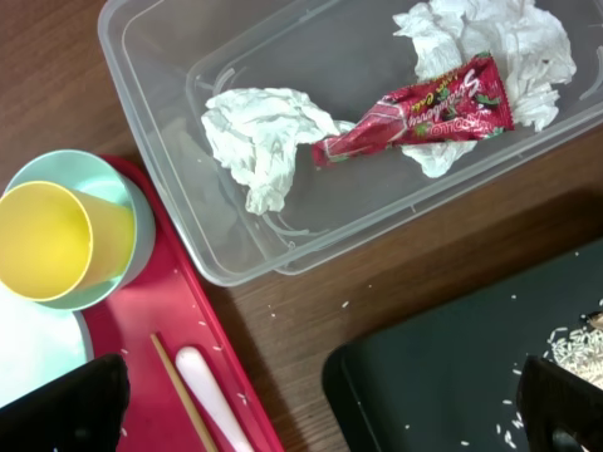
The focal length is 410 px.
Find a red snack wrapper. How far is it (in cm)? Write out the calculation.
Pixel: (450, 108)
Edges: (312, 153), (504, 89)
Size in the image = √((504 - 312)² + (153 - 89)²) = 202 px
Physical size ≈ 13.4 cm
Distance = focal length · physical size / size in the image = 410 · 13.4 / 202 = 27.2 cm
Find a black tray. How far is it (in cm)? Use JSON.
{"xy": [420, 381], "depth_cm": 29.9}
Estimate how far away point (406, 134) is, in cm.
27.9
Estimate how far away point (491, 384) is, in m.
0.291
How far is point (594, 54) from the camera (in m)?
0.288
